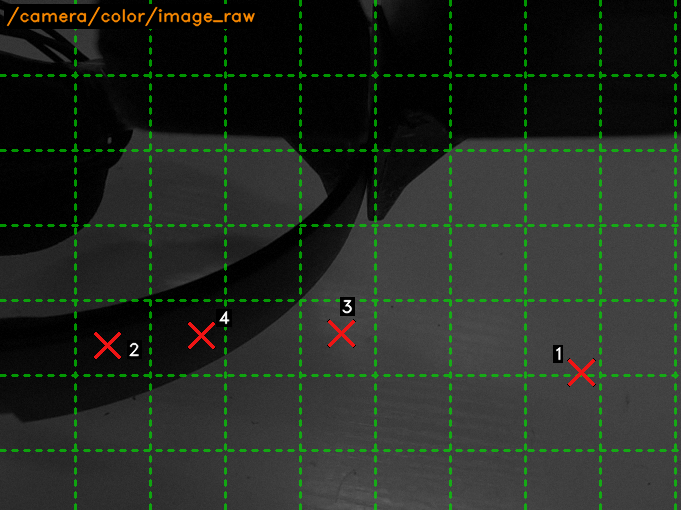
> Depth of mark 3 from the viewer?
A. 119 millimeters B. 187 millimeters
B
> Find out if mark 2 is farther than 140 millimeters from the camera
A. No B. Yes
A
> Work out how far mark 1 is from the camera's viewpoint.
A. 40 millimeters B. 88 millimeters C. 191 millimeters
C
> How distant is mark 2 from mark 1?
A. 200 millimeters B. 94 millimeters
A
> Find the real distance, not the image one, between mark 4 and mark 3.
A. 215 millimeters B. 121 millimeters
B
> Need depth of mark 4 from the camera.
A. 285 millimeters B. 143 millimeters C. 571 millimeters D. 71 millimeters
D
